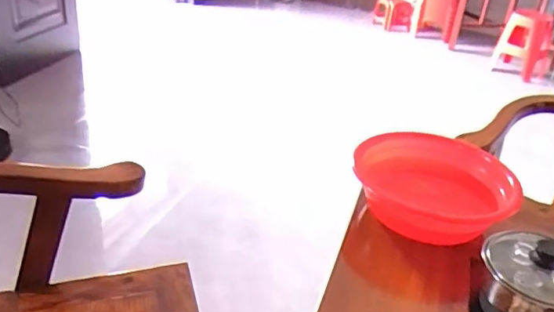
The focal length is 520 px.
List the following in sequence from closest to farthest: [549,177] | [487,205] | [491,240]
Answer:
1. [491,240]
2. [487,205]
3. [549,177]

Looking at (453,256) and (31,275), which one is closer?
(453,256)

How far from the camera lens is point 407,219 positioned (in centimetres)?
88.9

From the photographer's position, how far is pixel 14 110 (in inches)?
103.80

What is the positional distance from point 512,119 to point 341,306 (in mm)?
1075

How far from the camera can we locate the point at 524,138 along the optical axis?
1587 mm

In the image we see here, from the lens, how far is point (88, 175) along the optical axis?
3.683 feet

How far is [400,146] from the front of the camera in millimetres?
1051

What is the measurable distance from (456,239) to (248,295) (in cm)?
100.8

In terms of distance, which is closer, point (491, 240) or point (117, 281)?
point (491, 240)

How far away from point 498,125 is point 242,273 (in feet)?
3.186

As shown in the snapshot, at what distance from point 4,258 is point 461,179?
154.3 centimetres

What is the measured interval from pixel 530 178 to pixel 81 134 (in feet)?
6.935

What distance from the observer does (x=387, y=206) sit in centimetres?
91.6

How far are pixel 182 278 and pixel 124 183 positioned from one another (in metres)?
0.273

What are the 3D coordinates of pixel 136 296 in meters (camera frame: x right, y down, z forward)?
(-0.315, 0.317, 1.185)

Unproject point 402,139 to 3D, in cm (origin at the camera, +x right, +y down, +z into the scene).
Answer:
(26.1, -3.5, 106.0)

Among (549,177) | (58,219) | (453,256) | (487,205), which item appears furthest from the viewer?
(549,177)

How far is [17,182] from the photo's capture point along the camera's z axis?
42.38 inches

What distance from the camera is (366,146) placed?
1021 mm

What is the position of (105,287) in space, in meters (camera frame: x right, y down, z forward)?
(-0.390, 0.300, 1.206)

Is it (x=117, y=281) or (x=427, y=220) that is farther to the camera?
(x=117, y=281)

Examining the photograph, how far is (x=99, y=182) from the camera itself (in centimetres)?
110.8
